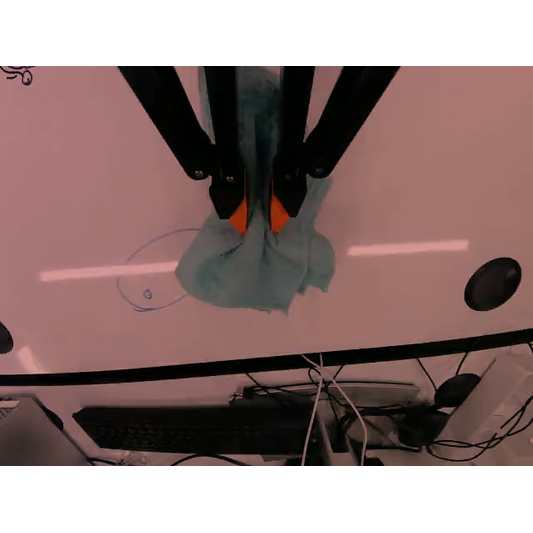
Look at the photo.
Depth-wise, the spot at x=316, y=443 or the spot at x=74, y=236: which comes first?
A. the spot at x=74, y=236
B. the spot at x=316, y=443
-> A. the spot at x=74, y=236
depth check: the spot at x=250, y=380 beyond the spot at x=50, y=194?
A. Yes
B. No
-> A. Yes
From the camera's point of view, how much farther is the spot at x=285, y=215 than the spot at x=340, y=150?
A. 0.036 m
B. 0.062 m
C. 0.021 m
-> A. 0.036 m
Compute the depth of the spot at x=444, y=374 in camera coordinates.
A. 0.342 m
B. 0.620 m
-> A. 0.342 m
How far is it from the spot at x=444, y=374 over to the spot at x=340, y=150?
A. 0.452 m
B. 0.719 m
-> A. 0.452 m
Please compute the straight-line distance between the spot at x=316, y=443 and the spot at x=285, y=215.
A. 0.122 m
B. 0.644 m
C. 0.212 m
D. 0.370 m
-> D. 0.370 m
